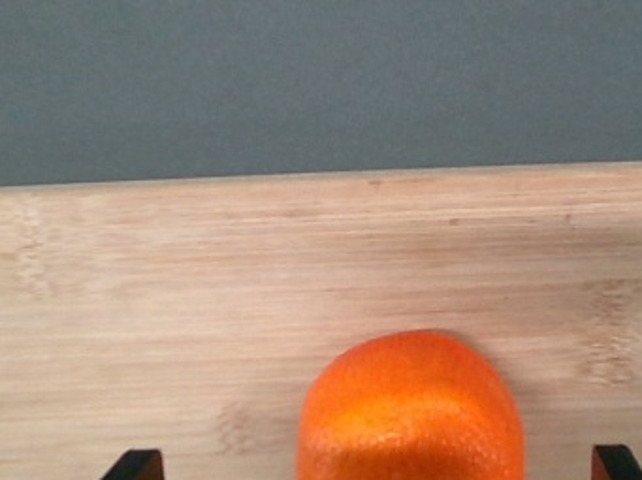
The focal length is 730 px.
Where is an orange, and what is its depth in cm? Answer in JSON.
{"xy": [411, 460], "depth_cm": 18.8}
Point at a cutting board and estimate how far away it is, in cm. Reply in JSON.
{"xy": [17, 334], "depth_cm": 23.8}
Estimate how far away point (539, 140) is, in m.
0.236
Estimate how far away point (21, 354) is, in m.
0.239
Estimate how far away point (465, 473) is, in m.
0.189
